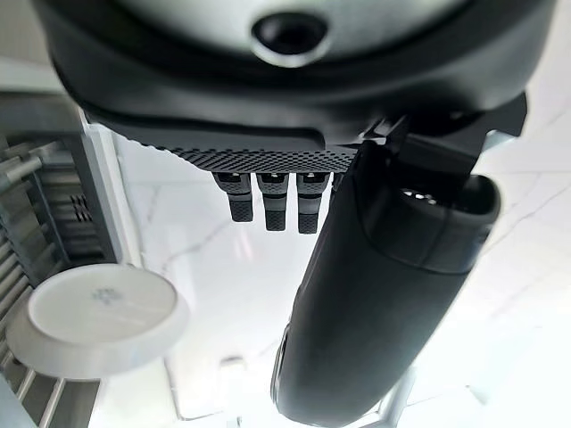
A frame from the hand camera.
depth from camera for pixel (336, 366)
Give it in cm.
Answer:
Roughly 8.1 centimetres from the viewpoint.
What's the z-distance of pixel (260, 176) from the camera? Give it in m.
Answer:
0.148 metres.
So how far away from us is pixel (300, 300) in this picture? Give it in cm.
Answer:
Somewhere near 8.5 centimetres.
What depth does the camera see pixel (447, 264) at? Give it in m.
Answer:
About 0.060 metres.
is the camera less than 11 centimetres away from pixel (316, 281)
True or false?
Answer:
true
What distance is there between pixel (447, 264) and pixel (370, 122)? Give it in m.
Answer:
Looks like 0.036 metres.
